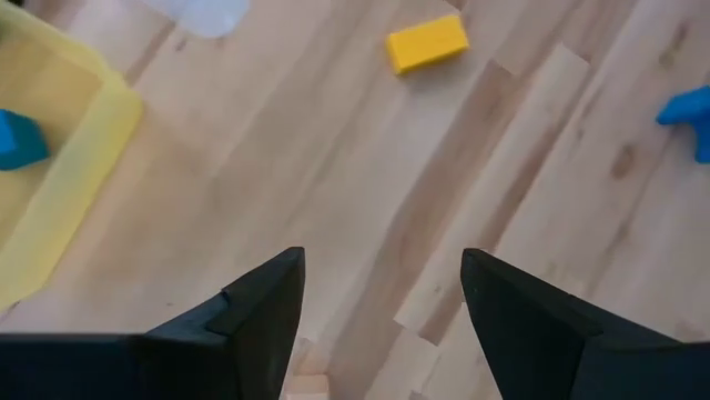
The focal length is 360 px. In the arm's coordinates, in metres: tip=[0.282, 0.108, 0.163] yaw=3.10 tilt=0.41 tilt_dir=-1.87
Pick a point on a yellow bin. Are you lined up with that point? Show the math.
Yellow bin: at (62, 88)
Spot straight below the gripper: (346, 239)
Error right in the picture ≈ -0.210 m
Error up in the picture ≈ 0.112 m
Picture right, in the arm's axes = (cos(yaw), sin(yaw)) = (cos(3.10), sin(3.10)) = (-0.999, 0.042)
Picture up, in the arm's axes = (-sin(yaw), cos(yaw)) = (-0.042, -0.999)
Move = error right × picture right + error up × picture up = -0.210 × (-0.999, 0.042) + 0.112 × (-0.042, -0.999) = (0.205, -0.121) m
Goal = tip + move = (0.282, 0.108) + (0.205, -0.121) = (0.487, -0.013) m
Distance to move = √(0.205² + (-0.121)²) = 0.238 m
Lined up (within 0.02 m)? 0.238 ≥ 0.02, so no
